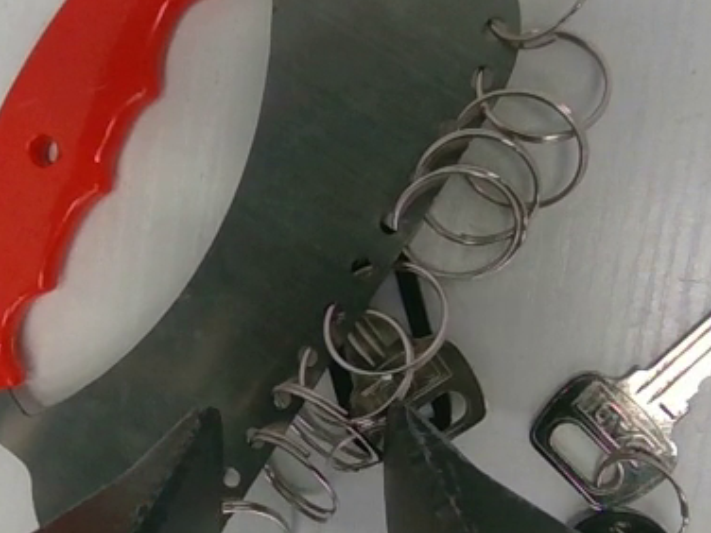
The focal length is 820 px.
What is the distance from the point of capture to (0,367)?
17.5 centimetres

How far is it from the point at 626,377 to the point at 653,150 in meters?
0.041

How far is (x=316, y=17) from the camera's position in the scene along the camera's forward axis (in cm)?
15.8

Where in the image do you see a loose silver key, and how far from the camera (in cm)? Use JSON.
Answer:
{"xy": [660, 394], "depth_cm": 15.2}

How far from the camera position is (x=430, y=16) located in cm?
15.4

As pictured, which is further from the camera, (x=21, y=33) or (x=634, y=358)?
(x=21, y=33)

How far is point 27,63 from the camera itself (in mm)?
169

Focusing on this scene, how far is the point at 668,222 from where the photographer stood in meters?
0.150

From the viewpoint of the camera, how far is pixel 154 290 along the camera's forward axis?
0.171 metres

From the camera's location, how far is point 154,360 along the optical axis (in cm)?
17.0

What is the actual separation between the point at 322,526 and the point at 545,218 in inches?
3.02

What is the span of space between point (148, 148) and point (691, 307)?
110mm

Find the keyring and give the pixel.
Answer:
(65,186)

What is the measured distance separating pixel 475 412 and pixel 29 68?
0.377ft

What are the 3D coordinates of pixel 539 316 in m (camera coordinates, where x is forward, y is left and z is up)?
(0.155, -0.034, -0.010)

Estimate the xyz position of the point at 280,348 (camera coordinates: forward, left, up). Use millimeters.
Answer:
(163, 15, -17)

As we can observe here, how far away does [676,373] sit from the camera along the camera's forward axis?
0.151 meters

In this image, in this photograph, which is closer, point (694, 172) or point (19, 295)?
point (694, 172)
